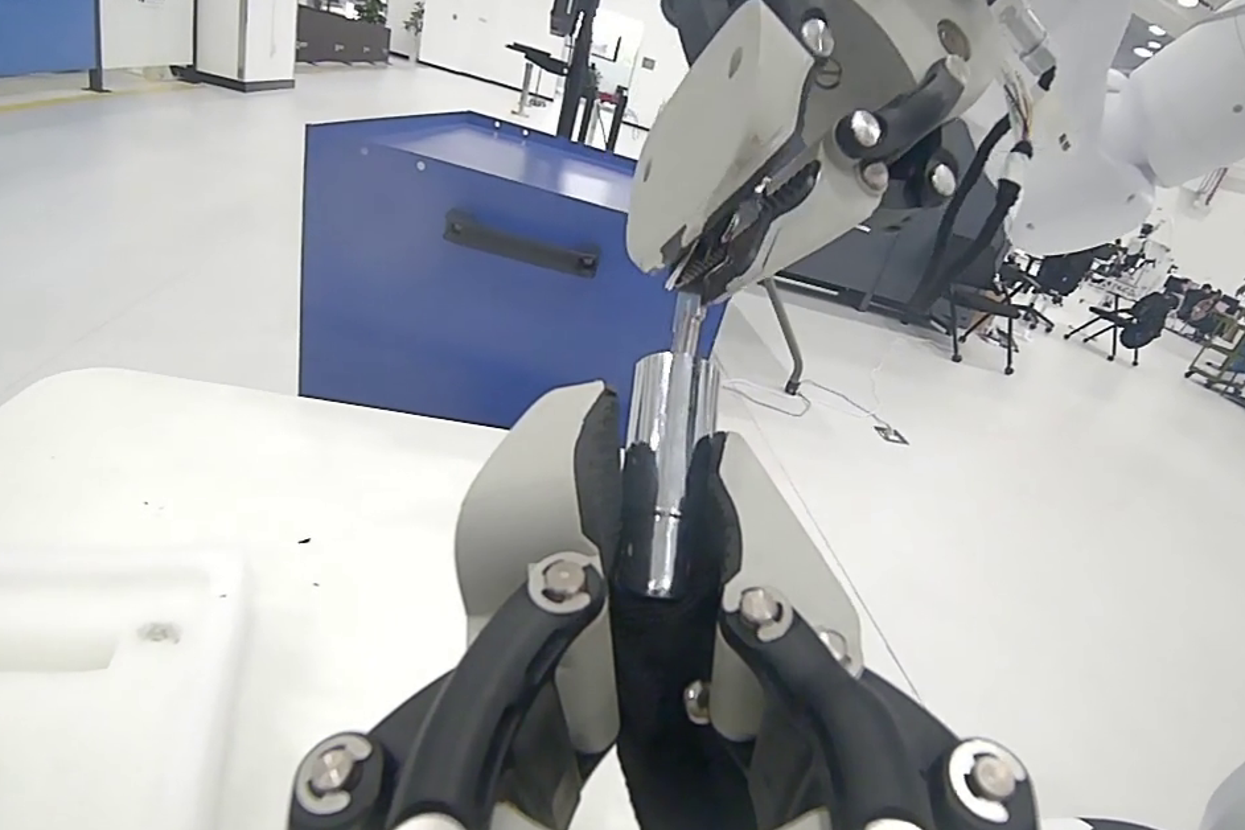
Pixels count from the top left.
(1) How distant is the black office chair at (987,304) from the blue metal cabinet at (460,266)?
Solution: roughly 461.7 cm
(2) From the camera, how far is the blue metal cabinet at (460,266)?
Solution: roughly 59.1 cm
